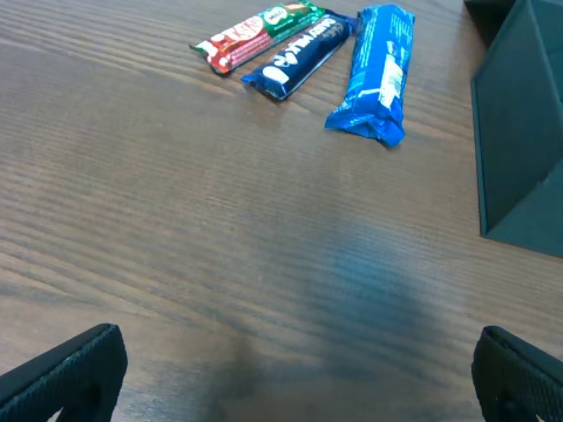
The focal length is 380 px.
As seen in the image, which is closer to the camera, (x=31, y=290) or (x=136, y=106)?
(x=31, y=290)

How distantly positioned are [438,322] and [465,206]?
0.091m

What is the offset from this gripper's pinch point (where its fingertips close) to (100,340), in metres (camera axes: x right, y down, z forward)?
(-0.044, -0.004, -0.008)

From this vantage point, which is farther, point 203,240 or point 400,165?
point 400,165

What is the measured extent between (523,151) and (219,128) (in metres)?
0.201

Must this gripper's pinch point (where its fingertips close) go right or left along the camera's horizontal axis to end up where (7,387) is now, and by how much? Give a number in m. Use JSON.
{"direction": "left", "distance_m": 0.048}

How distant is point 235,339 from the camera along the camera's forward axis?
19.6 centimetres

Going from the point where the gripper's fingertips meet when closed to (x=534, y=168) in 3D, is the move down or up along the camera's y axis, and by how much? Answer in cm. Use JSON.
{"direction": "up", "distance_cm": 5.8}

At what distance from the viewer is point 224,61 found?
30.5 cm

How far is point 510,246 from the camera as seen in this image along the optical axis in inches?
9.58

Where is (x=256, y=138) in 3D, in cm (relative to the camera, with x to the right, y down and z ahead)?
(-1.8, -5.2, 27.8)

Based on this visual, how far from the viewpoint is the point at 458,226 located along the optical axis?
24.9 cm

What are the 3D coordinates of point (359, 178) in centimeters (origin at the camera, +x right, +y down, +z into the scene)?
(5.5, -2.3, 26.5)

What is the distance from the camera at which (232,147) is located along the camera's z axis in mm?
271

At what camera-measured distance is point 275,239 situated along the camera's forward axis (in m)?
0.232

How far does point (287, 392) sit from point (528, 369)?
134 millimetres

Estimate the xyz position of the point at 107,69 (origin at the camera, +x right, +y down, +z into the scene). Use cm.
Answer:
(-13.8, -11.2, 30.6)

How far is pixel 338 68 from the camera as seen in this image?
33.7 centimetres

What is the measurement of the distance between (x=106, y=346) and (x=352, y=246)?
6.56 inches

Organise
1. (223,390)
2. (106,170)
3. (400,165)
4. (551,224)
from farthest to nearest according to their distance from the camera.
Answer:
(400,165), (106,170), (551,224), (223,390)

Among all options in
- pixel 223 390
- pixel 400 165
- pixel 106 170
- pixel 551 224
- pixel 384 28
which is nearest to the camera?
pixel 223 390

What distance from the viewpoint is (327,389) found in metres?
0.186

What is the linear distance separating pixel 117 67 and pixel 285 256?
212 millimetres

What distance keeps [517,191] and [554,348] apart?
0.298 feet

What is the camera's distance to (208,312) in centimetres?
20.3

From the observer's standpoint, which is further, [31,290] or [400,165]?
[400,165]

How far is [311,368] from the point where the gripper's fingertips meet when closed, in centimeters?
10.7
